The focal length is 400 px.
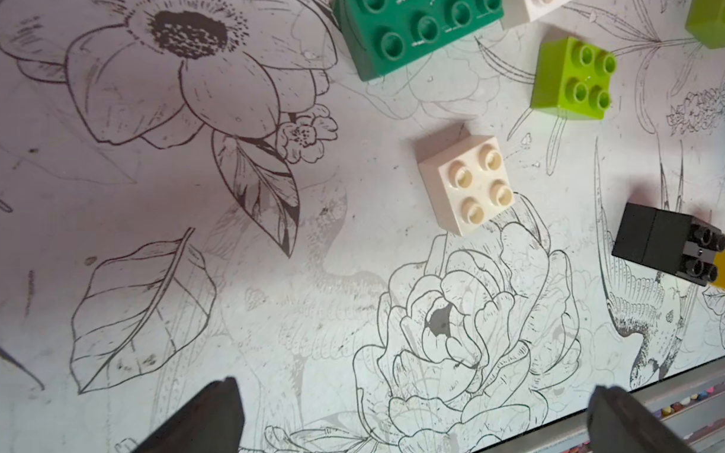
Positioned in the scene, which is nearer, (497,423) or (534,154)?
(534,154)

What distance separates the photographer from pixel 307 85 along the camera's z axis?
15.6 centimetres

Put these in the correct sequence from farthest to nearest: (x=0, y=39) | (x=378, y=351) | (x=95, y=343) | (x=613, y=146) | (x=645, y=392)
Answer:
1. (x=645, y=392)
2. (x=613, y=146)
3. (x=378, y=351)
4. (x=95, y=343)
5. (x=0, y=39)

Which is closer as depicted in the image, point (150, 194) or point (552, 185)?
point (150, 194)

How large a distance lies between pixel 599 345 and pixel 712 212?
0.421 ft

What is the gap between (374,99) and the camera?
0.17 metres

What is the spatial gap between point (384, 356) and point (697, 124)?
24.4 cm

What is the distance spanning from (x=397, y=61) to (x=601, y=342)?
206mm

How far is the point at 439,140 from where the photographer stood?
0.18 metres

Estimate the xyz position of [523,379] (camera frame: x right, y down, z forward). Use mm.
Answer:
(90, 79, 220)

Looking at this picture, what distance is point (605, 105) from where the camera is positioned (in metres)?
0.17

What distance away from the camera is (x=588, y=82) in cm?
17.3

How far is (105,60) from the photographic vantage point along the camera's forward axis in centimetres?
13.7

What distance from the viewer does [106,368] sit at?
158 mm

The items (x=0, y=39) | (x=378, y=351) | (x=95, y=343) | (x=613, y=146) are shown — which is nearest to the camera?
(x=0, y=39)

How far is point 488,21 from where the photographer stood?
15.3 centimetres

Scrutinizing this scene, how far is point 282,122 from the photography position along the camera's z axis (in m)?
0.16

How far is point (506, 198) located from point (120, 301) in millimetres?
150

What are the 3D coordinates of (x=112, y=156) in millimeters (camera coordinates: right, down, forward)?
(-81, -23, 144)

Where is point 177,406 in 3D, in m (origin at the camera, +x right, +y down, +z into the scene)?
(-0.066, 0.061, 0.167)

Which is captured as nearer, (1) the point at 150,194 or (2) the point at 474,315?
(1) the point at 150,194

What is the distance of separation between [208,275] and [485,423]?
0.16 m
